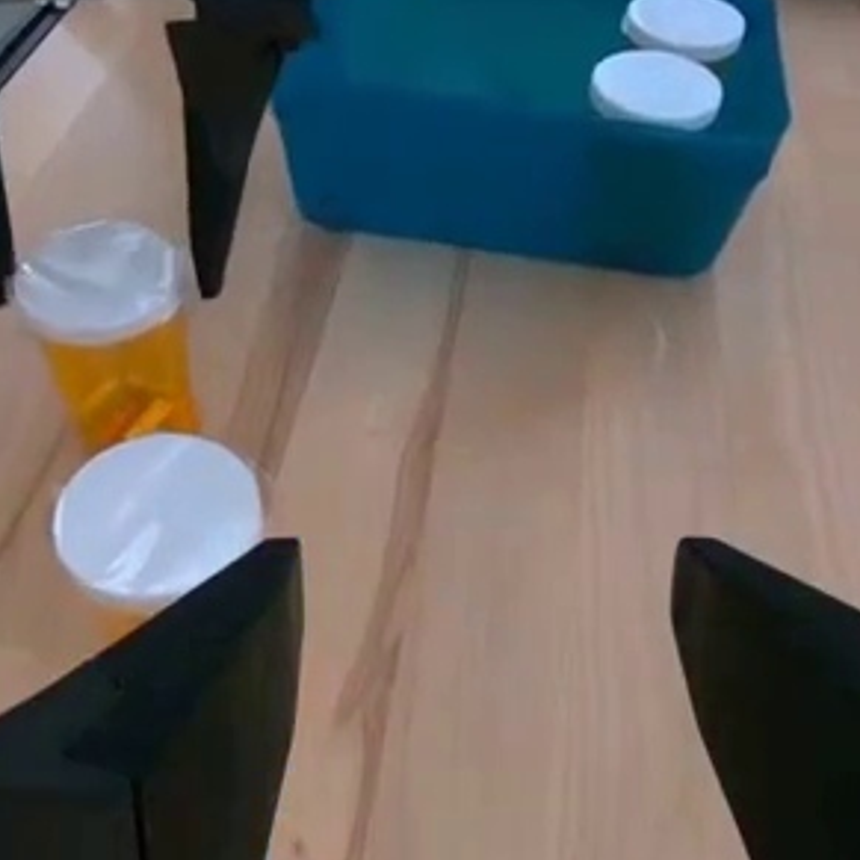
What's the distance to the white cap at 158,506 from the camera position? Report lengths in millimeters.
212
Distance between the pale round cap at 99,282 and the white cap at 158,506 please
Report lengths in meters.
0.081
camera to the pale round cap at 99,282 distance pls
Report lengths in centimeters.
26.2
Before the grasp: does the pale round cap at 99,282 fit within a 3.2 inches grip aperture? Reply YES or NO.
YES
